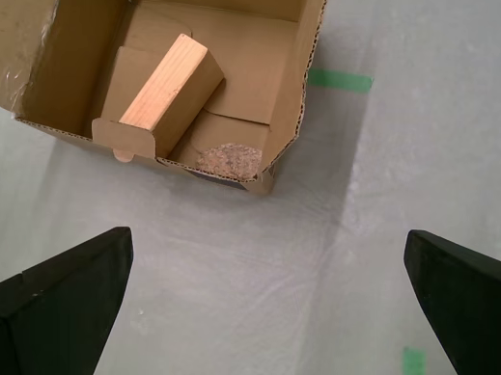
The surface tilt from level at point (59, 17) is 89 deg.
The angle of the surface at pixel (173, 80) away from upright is 88 deg.
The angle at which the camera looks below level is 79 deg.
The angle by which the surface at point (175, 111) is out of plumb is 5 deg.
